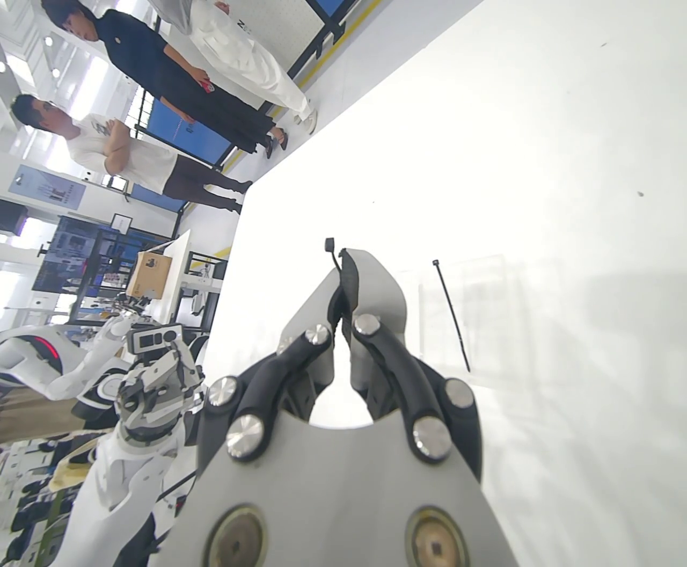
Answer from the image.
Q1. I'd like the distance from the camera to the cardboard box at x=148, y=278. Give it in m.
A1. Approx. 1.53m.

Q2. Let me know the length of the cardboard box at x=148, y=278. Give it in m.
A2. Approx. 0.28m.

